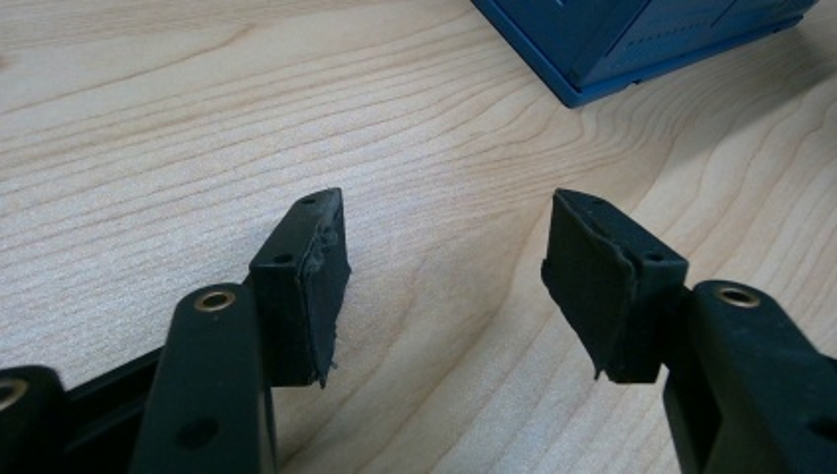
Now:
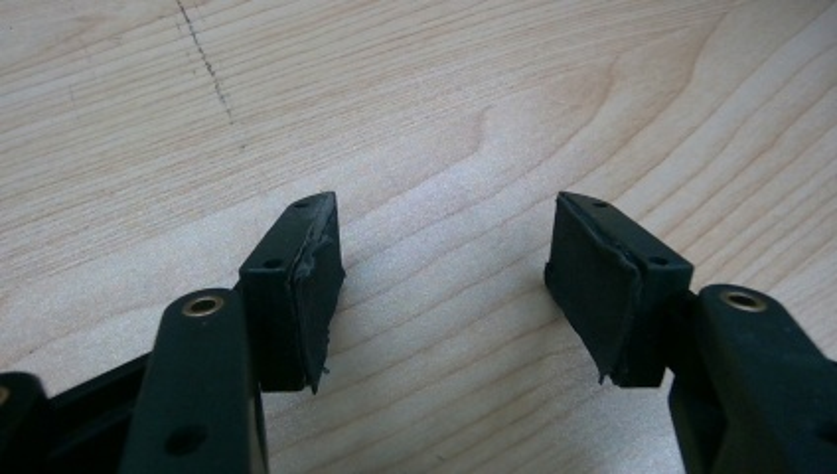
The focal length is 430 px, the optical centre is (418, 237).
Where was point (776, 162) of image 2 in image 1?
[592, 416]
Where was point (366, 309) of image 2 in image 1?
moved
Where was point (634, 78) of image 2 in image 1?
[444, 289]
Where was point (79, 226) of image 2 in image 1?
out of view
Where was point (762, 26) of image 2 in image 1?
hidden
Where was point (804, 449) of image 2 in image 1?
on the gripper
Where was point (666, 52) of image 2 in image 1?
[486, 246]
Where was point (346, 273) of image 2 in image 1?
moved
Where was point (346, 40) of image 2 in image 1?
[10, 219]
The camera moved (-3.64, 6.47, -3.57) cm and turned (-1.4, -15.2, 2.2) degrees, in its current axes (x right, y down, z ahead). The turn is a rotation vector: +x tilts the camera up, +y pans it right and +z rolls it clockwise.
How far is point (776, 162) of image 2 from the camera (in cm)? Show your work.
Match in image 1: (592, 416)
Lens distortion: small
Without the rotation = (592, 416) rotated by (1.4, 15.2, -2.2) degrees = (750, 422)
Disparity in y = 422 - 162 = 260 px
Pixels from centre = 422 - 237 = 185 px
Depth = (focal length * move down - pixels from centre * move ahead) / disparity = (430 * 6.47 - 185 * (-3.57)) / 260 = (2782.1 - (-660.45)) / 260 = 3442.55 / 260 = 13.2 cm
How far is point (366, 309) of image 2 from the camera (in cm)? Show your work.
Match in image 1: it moved, so can't triangulate
Depth by eye ~ 10.5 cm
